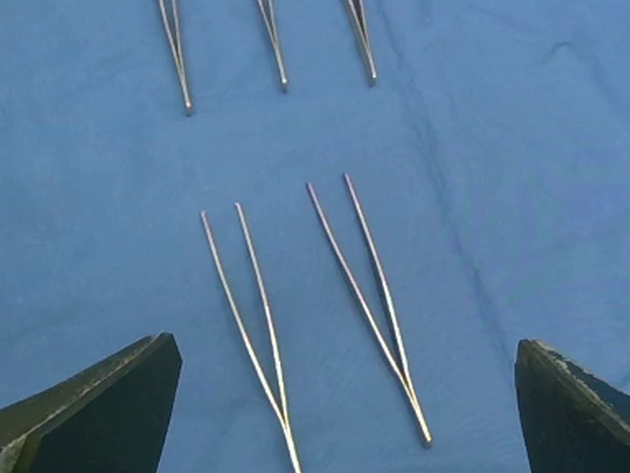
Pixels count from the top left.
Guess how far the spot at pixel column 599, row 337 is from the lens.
31.9 cm
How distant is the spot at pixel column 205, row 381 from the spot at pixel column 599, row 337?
19.8 cm
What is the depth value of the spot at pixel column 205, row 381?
28.7 cm
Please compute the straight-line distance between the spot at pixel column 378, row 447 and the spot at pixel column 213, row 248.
11.9 cm
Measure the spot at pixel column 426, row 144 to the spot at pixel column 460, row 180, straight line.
2.7 cm
